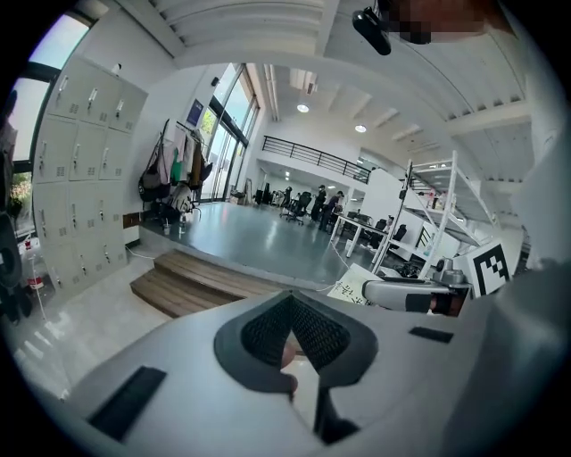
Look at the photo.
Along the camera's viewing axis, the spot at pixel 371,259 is 304 centimeters out.
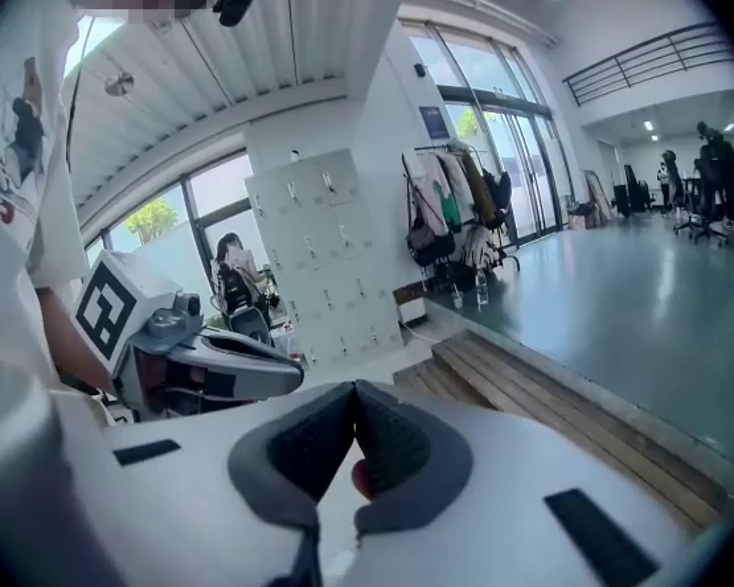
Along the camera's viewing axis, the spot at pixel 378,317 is 178 centimeters out.
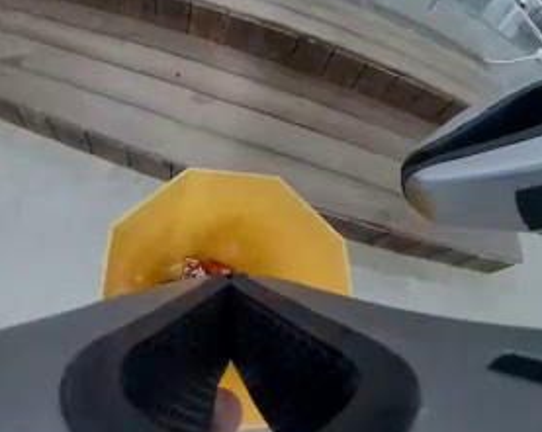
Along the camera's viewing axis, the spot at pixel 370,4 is 74 centimeters out.
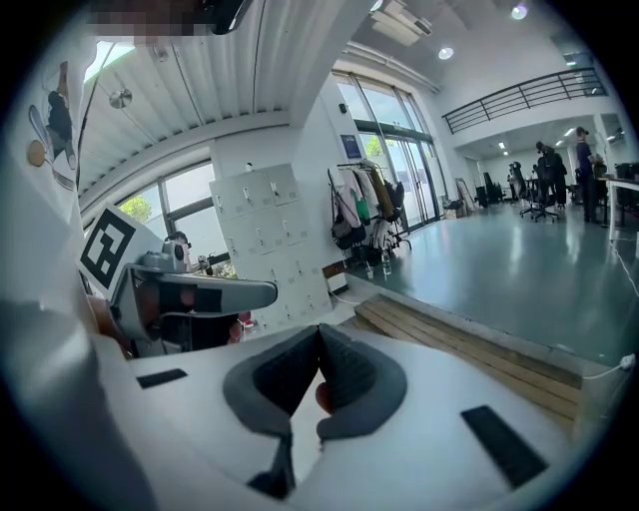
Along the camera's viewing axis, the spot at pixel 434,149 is 373 centimeters out.
